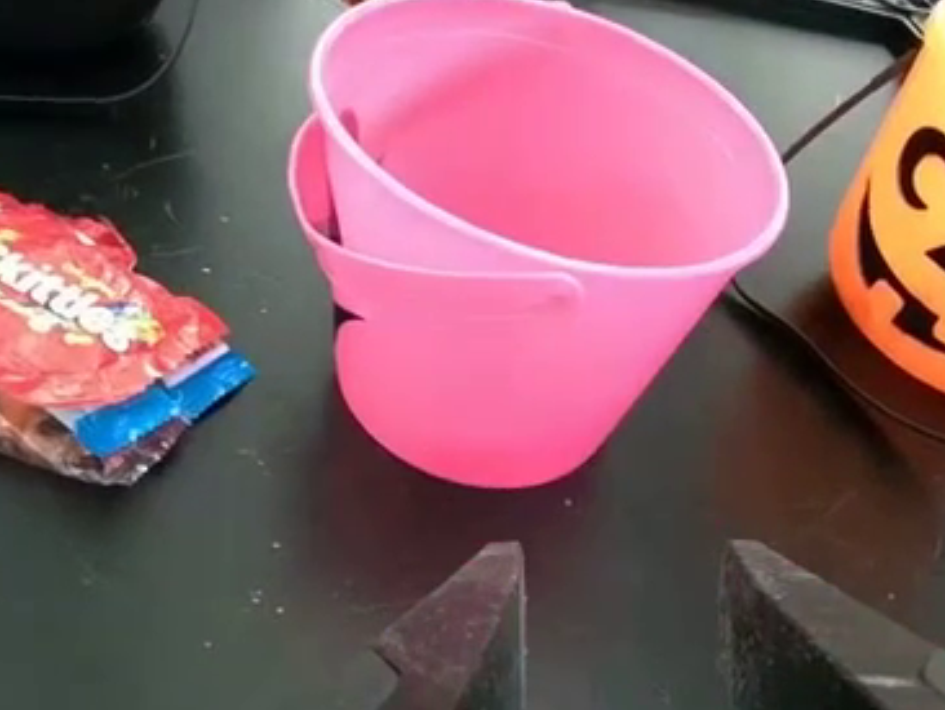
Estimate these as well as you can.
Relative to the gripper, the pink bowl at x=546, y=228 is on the left.
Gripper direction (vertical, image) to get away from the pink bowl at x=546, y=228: down.
